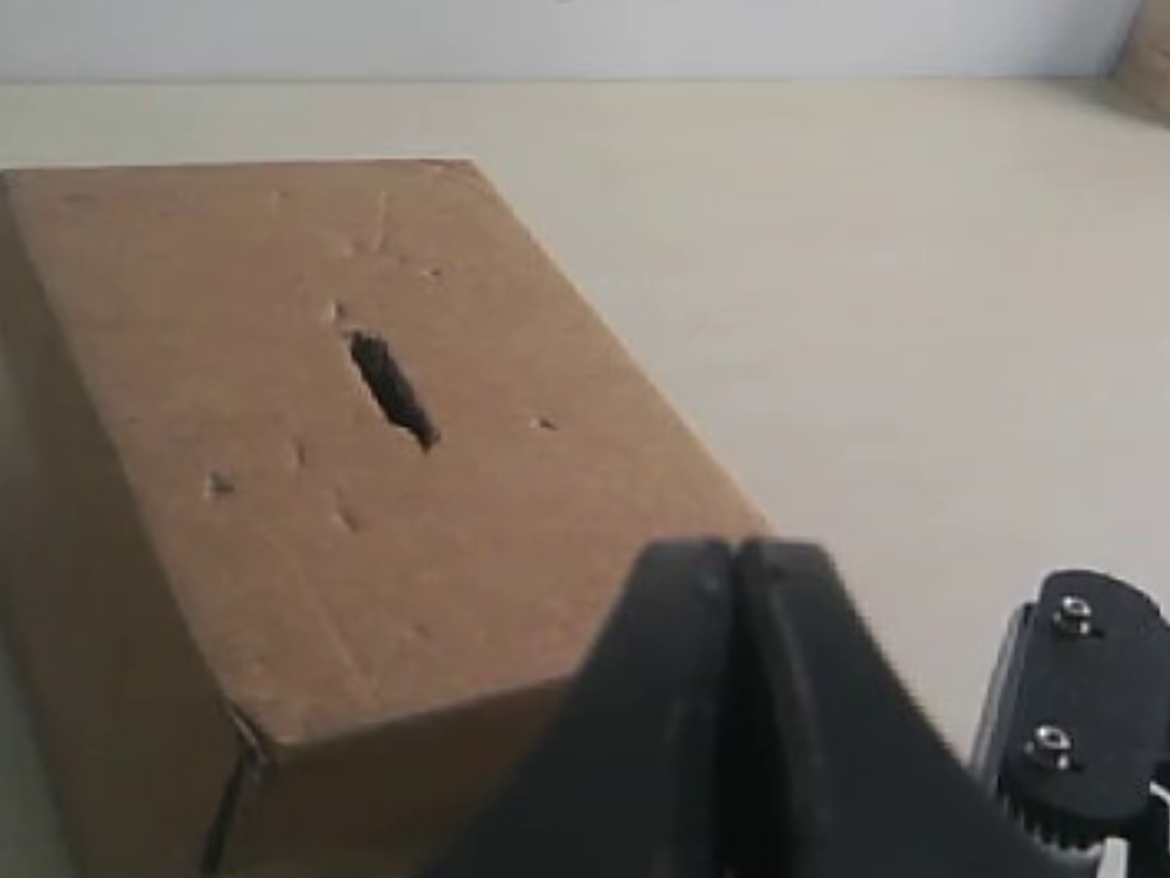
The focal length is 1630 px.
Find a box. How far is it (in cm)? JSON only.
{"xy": [316, 465], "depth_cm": 34.6}
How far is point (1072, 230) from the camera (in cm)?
83.7
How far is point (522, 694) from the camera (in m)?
0.312
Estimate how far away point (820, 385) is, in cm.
63.6
